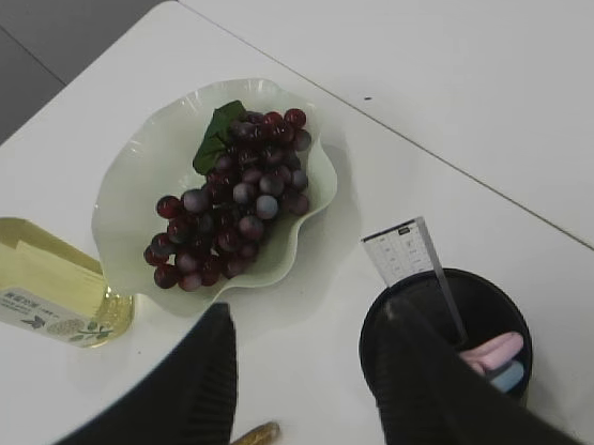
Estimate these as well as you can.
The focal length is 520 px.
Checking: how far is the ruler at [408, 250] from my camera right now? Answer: 25.6 centimetres
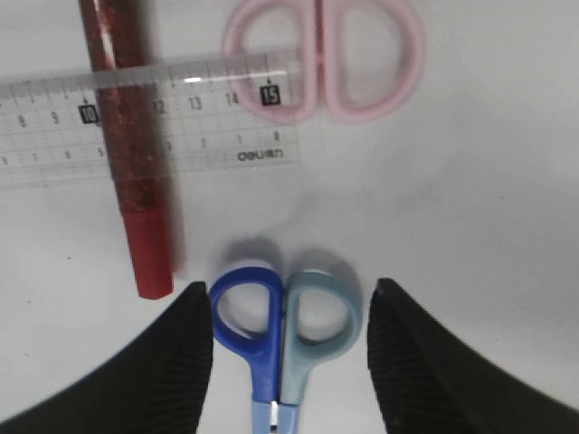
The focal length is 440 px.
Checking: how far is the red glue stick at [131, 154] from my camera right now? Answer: 12.4 centimetres
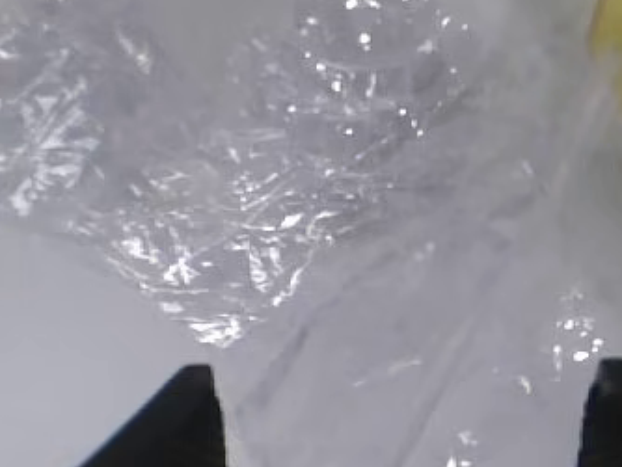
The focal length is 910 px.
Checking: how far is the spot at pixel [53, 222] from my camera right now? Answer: 20.7 centimetres
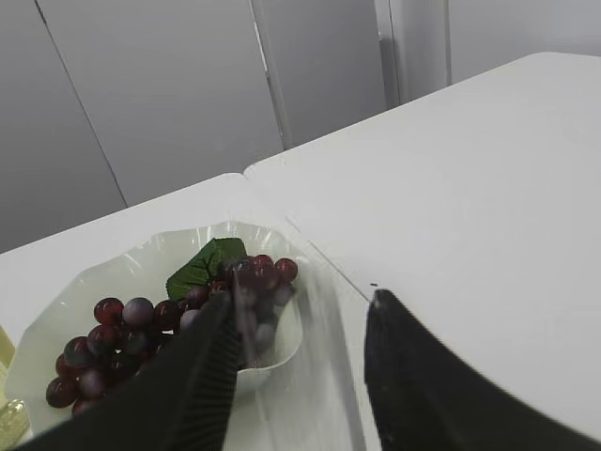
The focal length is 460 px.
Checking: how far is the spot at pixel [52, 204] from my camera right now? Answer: 108.1 centimetres
